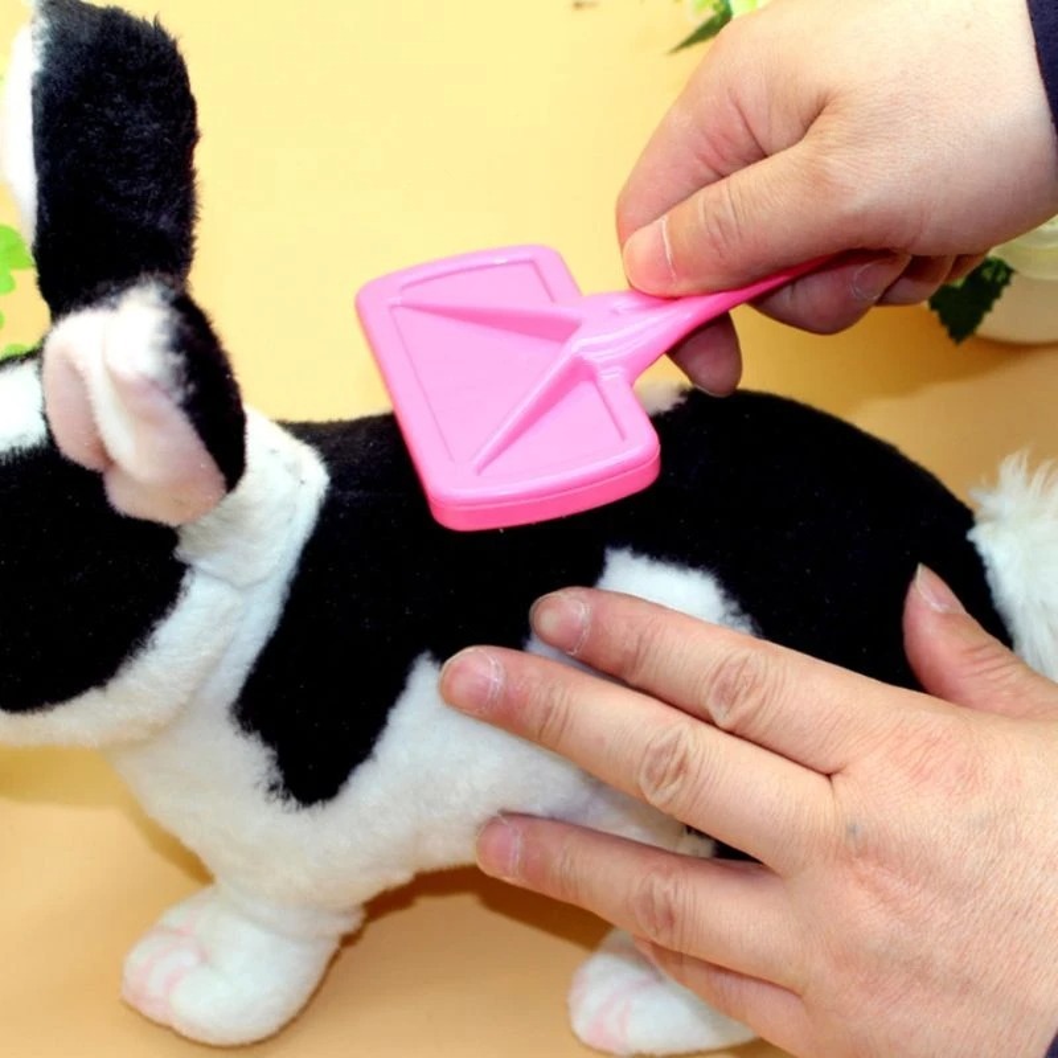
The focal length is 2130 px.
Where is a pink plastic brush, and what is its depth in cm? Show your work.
Position in the image: (524, 381)
Opposite edges: (389, 385), (817, 262)
Apparent size = sqrt((817 - 389)**2 + (385 - 262)**2) = 445 px
True size ~ 9.5 cm
Distance from the camera = focal length * true size / apparent size = 2130 * 9.5 / 445 = 45.5 cm
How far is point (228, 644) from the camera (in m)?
0.44
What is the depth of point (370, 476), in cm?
46.1
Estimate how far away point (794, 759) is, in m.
0.45
